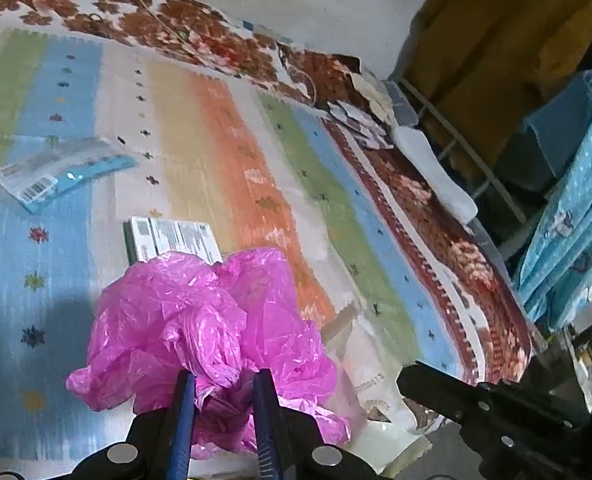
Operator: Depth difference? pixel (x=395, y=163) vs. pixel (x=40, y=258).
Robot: Roughly 84.8 centimetres
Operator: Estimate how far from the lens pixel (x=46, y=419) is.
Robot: Roughly 22.8 centimetres
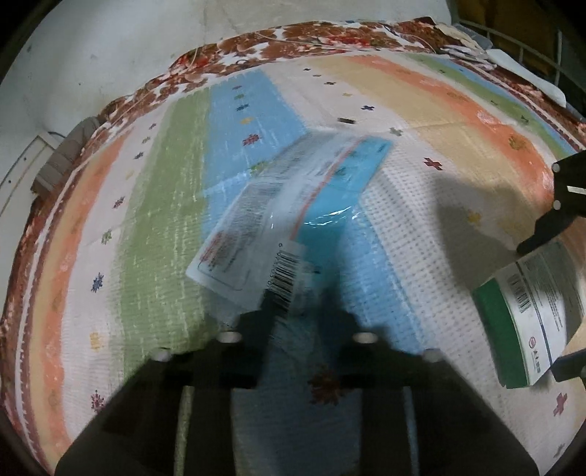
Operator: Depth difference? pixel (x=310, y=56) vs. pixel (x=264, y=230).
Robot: Roughly 29.7 centimetres
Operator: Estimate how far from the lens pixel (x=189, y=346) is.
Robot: Roughly 11.7 centimetres
